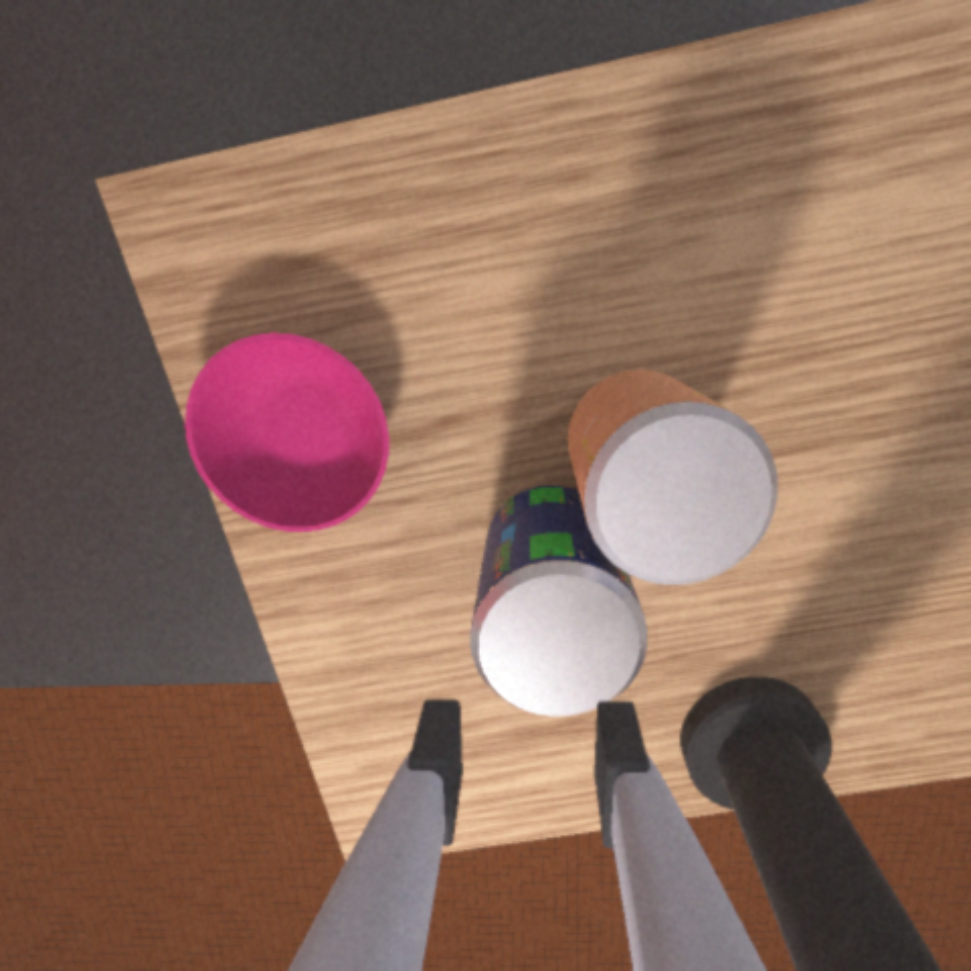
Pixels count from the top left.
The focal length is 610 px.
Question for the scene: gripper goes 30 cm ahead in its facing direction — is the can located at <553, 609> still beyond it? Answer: No
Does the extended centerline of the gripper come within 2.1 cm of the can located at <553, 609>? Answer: No
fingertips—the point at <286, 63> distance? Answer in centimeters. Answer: 32.1 cm
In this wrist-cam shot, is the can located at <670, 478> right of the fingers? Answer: Yes
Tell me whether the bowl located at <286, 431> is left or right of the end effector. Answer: Left
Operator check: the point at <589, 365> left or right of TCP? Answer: Right
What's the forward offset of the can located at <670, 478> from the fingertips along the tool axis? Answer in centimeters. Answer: 13.6 cm
